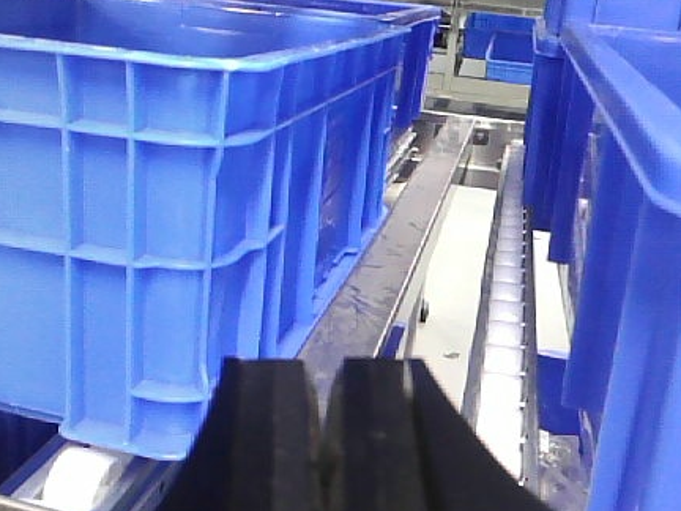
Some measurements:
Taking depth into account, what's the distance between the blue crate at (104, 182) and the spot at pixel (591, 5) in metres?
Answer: Around 0.517 meters.
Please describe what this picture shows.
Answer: The picture shows large blue plastic crates on roller tracks to either side of a metal rail, with dark gripper fingers visible at the bottom and more blue containers in the background.
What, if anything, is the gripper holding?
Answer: Nothing.
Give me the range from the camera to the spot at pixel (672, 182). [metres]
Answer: About 0.205 meters.
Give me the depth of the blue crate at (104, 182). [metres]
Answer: Depth: 0.289 meters.
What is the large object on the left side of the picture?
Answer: It is a blue plastic crate with a ribbed exterior.
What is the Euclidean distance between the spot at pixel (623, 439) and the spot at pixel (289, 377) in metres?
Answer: They're about 0.200 meters apart.
